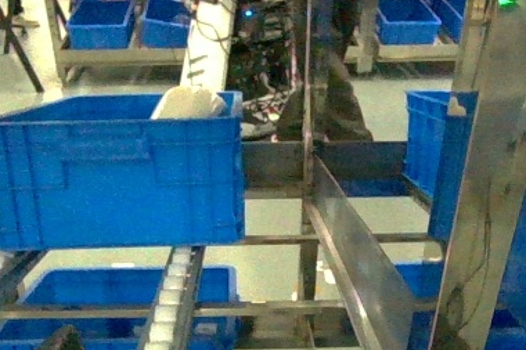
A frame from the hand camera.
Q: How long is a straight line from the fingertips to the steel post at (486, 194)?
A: Approximately 24.9 cm.
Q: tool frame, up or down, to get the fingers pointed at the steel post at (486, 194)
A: Down.
